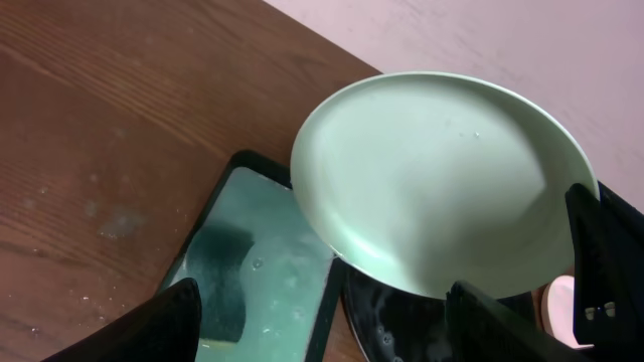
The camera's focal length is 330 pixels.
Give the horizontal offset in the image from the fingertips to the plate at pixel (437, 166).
0.075 m to the right.

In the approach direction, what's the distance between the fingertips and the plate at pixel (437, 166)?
About 0.127 m.

